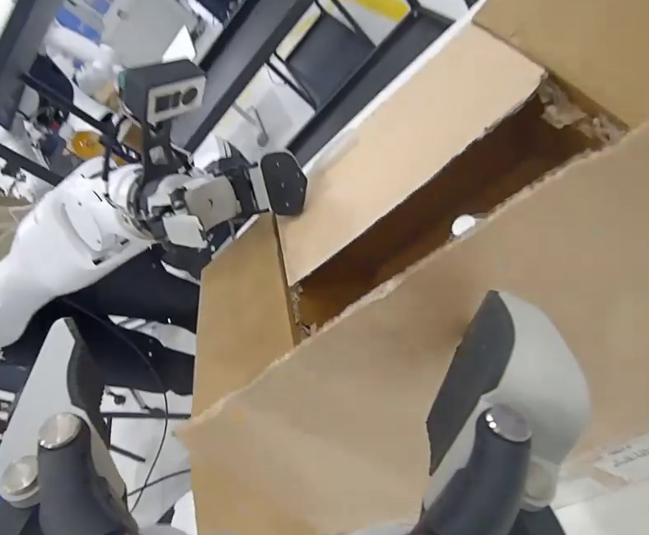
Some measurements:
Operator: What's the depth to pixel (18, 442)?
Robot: 7.4 cm
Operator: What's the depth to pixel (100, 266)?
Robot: 47.1 cm
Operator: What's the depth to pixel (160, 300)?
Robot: 99.1 cm
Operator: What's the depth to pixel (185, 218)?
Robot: 28.8 cm
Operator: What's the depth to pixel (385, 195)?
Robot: 30.6 cm
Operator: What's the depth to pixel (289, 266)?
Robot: 34.6 cm
